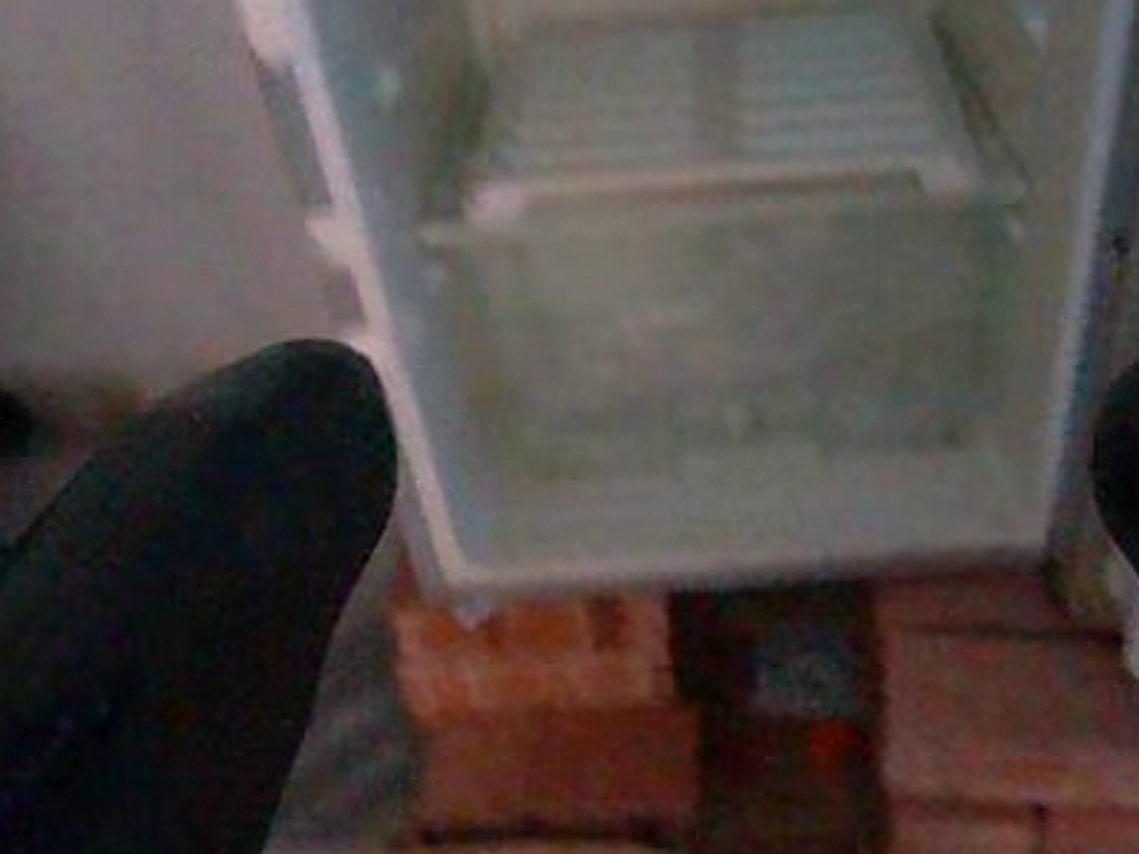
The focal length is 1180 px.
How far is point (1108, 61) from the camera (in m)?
0.572
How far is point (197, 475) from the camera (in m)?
0.076
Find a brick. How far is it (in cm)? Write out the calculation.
Position in the image: (496, 774)
Endpoints: (427, 770), (697, 770)
Size in the image = 697 - 427 = 270 px
Physical size ≈ 20.1 cm
Depth = focal length * physical size / size in the image = 1180 * 20.1 / 270 = 87.8 cm
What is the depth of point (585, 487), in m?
0.849
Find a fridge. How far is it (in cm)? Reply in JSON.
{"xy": [752, 219], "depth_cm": 74.0}
